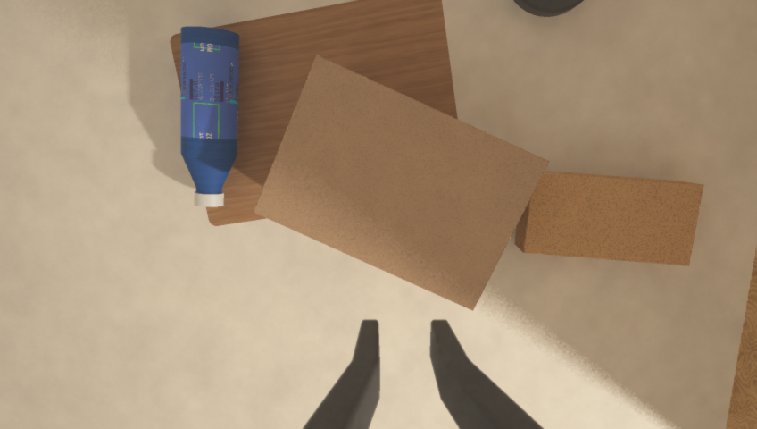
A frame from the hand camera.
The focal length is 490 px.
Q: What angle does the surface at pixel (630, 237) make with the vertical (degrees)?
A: 90
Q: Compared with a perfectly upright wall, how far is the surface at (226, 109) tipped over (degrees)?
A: 34
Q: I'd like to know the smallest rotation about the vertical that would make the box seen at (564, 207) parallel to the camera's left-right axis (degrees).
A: 4
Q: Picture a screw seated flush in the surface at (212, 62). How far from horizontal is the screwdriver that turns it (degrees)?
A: 65
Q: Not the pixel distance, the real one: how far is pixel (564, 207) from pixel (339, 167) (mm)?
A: 228
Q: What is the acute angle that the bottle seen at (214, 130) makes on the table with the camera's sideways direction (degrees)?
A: 86
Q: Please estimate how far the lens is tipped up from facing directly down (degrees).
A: 10
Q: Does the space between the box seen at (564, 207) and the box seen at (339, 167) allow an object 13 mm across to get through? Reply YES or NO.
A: NO
